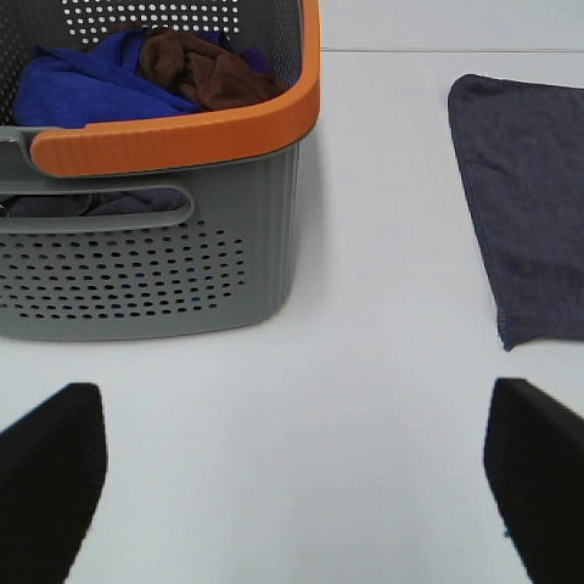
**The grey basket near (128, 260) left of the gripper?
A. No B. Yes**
B.

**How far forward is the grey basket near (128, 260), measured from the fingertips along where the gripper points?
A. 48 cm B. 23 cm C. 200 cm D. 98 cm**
B.

